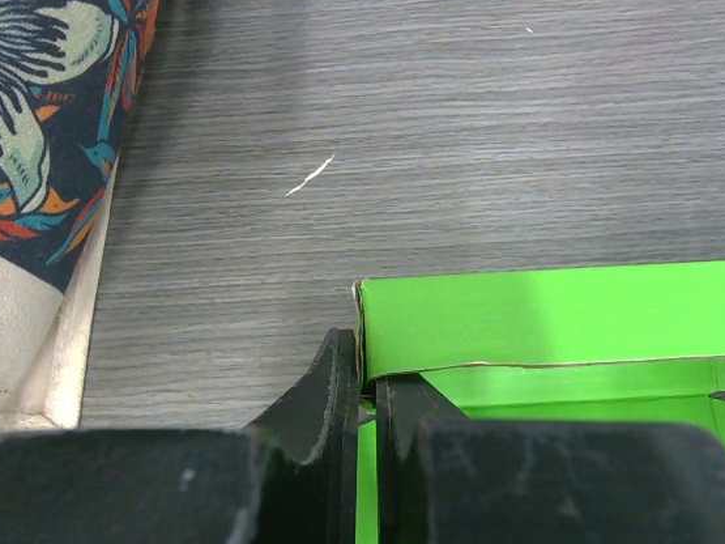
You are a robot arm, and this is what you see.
### i need the depth for pixel (x=72, y=165)
I need it in centimeters. A rough figure will do.
16 cm

### How far does the camera sit from pixel (x=659, y=89) (centimeters)? A rough figure will do.
21 cm

### How much farther from the camera is pixel (x=461, y=126) than pixel (x=96, y=119) (centimeters)? A rough figure will do.
5 cm

### Could you check if pixel (x=690, y=81) is closer to the camera than 10 cm? Write 1 for yes and 0 for no.
0

### Find the distance between pixel (x=99, y=45) and the camera. I need it in centimeters. A rough figure will do.
15 cm

### How far off is pixel (x=690, y=81) from pixel (x=72, y=165) (centimeters)? A rough figure will do.
23 cm

